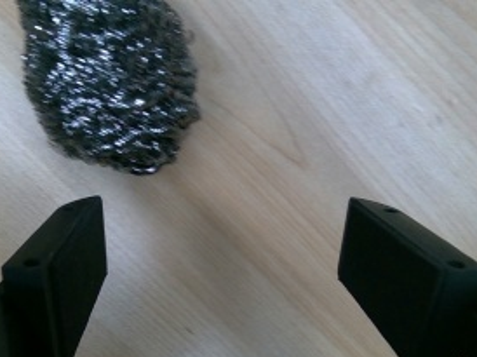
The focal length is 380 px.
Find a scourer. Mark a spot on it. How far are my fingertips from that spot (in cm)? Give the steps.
Where the fingertips would meet: pixel (222, 230), depth ~ 11.2 cm
Scourer: pixel (110, 70), depth ~ 9.5 cm
Forward = object depth - fingertip depth = 9.5 - 11.2 = -1.7 cm
Right of the fingertips ~ -3.0 cm
Down from the fingertips ~ -4.1 cm
Straight-line distance = sqrt(forward**2 + right**2 + down**2) = sqrt((-1.7)**2 + (-3.0)**2 + (-4.1)**2) = 5.4 cm
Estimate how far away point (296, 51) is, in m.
0.141
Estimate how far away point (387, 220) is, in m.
0.086
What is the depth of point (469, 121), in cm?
14.5
